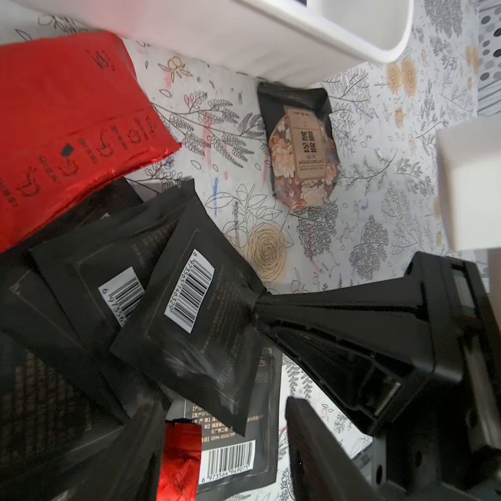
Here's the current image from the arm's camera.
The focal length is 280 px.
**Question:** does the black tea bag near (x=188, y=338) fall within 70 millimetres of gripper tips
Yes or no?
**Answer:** yes

